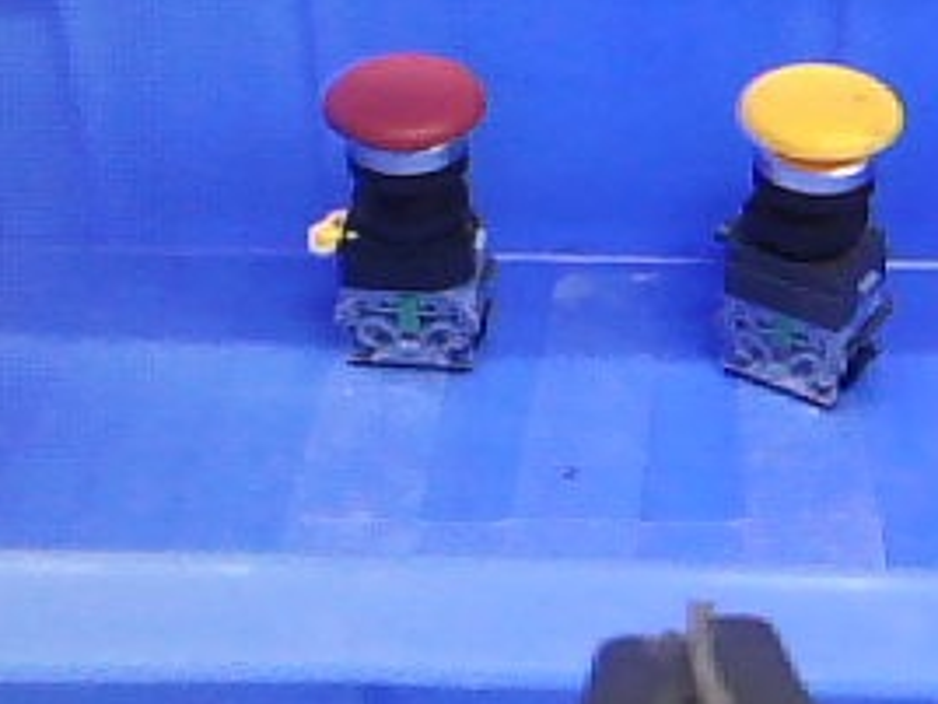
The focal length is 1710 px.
If air were blown at the yellow button seen at x=820, y=117 from the outside inward toward the photo's middle, which way would the yellow button seen at x=820, y=117 be pushed, right or left?
Answer:
left
Suppose the picture is spun 180°: on which side of the red button seen at x=407, y=99 does the yellow button seen at x=820, y=117 land, left or right?
Answer:
left
